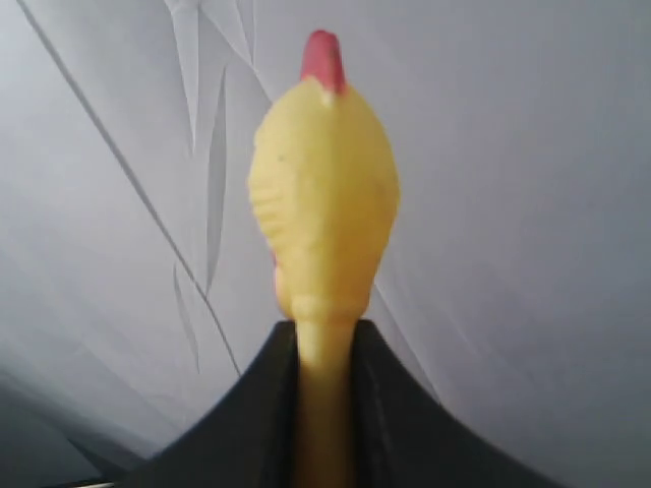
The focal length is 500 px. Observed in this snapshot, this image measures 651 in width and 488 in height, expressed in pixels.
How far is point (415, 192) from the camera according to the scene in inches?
13.48

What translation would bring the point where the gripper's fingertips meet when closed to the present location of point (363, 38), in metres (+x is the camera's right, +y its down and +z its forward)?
(0.024, -0.141, 0.179)

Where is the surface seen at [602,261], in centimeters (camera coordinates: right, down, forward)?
(18.6, 2.7, 33.8)

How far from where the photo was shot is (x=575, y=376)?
1.286 feet

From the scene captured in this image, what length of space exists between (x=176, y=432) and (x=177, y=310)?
0.610ft

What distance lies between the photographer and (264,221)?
0.329 ft

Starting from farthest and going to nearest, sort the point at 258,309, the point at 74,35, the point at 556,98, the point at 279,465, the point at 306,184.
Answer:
the point at 258,309 > the point at 74,35 > the point at 556,98 > the point at 306,184 > the point at 279,465

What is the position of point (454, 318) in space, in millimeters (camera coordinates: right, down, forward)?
(101, 75, 392)

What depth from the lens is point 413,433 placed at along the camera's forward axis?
0.233 feet

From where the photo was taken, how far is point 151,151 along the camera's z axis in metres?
0.371

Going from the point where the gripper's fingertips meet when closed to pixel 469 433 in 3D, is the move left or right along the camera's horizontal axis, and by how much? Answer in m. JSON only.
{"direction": "right", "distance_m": 0.021}

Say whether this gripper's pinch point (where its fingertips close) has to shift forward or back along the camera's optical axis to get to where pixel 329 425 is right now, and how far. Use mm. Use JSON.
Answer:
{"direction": "back", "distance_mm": 28}

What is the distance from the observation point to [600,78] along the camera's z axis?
0.930 feet

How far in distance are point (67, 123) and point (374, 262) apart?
0.351 meters

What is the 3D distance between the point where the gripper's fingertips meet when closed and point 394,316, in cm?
29.2

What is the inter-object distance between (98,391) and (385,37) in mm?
482

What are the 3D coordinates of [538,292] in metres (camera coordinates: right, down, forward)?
(0.153, 0.050, 0.361)

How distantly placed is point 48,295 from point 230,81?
302 mm

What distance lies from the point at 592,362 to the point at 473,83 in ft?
0.769

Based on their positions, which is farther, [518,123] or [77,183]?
[77,183]

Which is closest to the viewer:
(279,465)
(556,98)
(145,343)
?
(279,465)

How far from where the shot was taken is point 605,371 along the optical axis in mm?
383

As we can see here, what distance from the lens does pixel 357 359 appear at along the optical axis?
0.097 m

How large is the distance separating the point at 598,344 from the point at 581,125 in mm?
171

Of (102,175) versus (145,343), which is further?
(145,343)

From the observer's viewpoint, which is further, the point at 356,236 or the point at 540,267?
the point at 540,267

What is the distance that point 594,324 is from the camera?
36.4 centimetres
